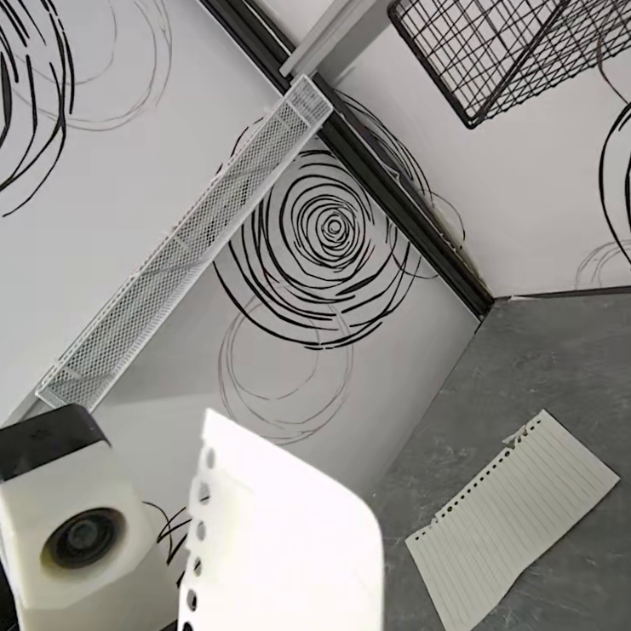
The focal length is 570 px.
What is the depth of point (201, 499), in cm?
13.7
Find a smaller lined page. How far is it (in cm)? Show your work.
Position in the image: (511, 521)
Endpoints: (429, 595), (581, 443)
Size in pixels = sqrt((581 - 429)^2 + (595 - 443)^2) = 215 px
Real size ≈ 20.8 cm
Depth = focal length * real size / size in pixels = 570 * 20.8 / 215 = 55.1 cm
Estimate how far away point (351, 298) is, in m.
0.828
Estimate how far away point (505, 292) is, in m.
0.887
